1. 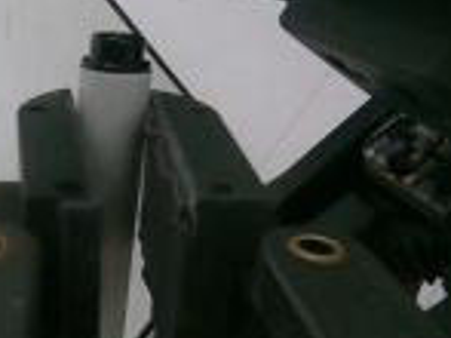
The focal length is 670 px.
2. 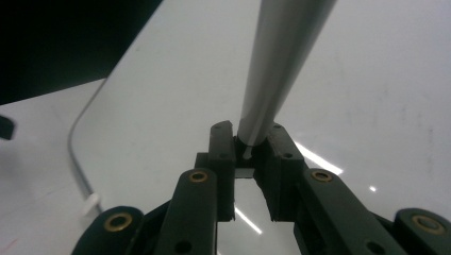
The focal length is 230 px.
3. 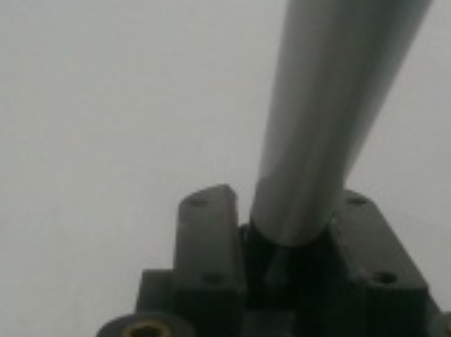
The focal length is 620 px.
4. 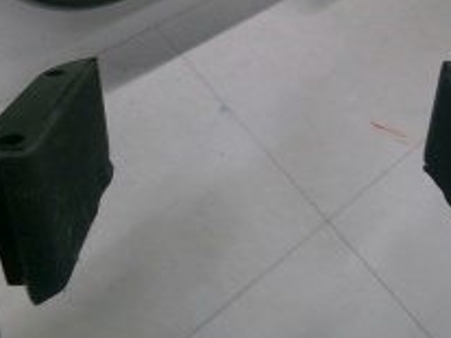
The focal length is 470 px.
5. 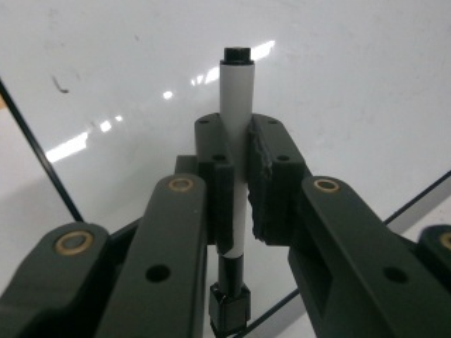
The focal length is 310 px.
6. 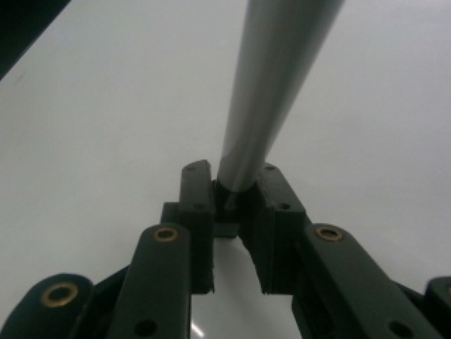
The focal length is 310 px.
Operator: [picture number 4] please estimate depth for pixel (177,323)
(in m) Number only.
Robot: 0.127
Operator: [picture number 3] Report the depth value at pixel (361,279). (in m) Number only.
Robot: 0.078
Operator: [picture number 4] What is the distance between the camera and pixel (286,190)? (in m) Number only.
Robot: 0.147
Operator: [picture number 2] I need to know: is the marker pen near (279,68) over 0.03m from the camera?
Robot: Yes.
